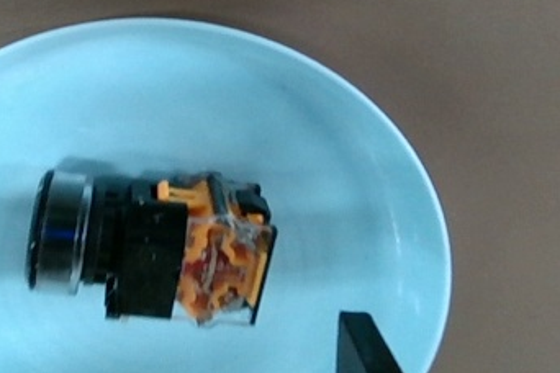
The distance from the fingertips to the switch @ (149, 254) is 0.8 inches.
